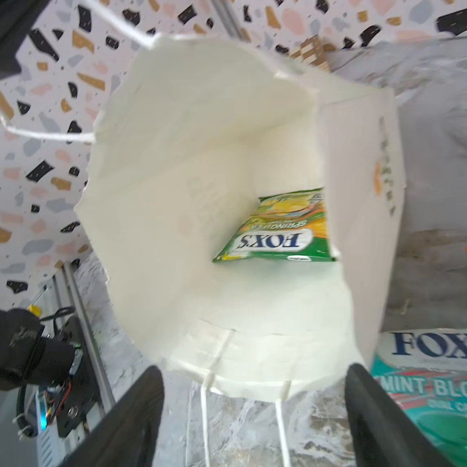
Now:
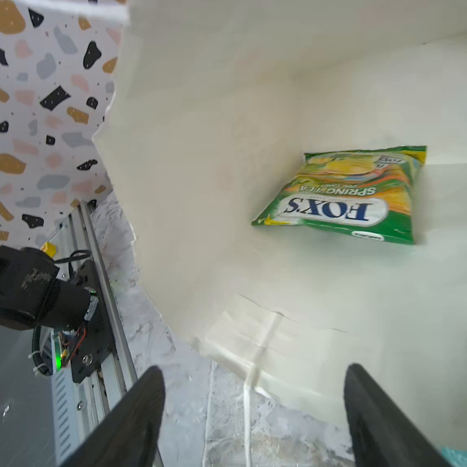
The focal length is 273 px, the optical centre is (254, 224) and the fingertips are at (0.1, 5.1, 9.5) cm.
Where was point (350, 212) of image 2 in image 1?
[285, 241]
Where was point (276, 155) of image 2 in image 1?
[231, 202]
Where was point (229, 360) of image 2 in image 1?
[190, 371]
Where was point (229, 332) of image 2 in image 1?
[191, 349]
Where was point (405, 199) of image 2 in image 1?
[326, 227]
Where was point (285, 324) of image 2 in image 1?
[236, 337]
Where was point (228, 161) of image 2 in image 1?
[188, 214]
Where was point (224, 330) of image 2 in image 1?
[187, 349]
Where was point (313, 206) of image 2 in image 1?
[259, 240]
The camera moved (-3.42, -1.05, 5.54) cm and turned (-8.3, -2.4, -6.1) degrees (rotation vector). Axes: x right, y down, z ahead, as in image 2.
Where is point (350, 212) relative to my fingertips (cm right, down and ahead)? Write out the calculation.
In image 1: (285, 241)
Lens distortion: small
Without the rotation = (285, 241) rotated by (8.3, 2.4, 6.1) degrees = (297, 205)
Parallax in x = 297 - 350 = -53 px
Pixels from centre = 297 - 254 = 43 px
Depth = (focal length × move right - pixels from centre × move ahead) / parallax = (273 × (-3.42) - 43 × 5.54) / (-53) = (-933.66 - 238.22) / (-53) = -1171.88 / (-53) = 22.1 cm
Right of the camera = (x - centre x) × depth / focal length = (350 - 254) × 22.1 / 273 = 7.8 cm
Down from the camera = (y - centre y) × depth / focal length = (212 - 224) × 22.1 / 273 = -1.0 cm
Offset = (right, down, depth) - fingertips = (7.8, -1.0, 22.1) - (0.1, 5.1, 9.5) = (7.7, -6.1, 12.6) cm
Between the fingers? no
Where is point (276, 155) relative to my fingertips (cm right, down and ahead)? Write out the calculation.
In image 1: (231, 202)
Lens distortion: small
Without the rotation = (231, 202) rotated by (8.3, 2.4, 6.1) degrees = (247, 160)
Parallax in x = 247 - 276 = -29 px
Pixels from centre = 247 - 254 = -7 px
Depth = (focal length × move right - pixels from centre × move ahead) / parallax = (273 × (-3.42) - (-7) × 5.54) / (-29) = (-933.66 - (-38.78)) / (-29) = -894.88 / (-29) = 30.9 cm
Right of the camera ≈ 2.5 cm
Down from the camera ≈ -7.2 cm
Offset = (right, down, depth) - fingertips = (2.5, -7.2, 30.9) - (0.1, 5.1, 9.5) = (2.4, -12.3, 21.4) cm
Between the fingers? no
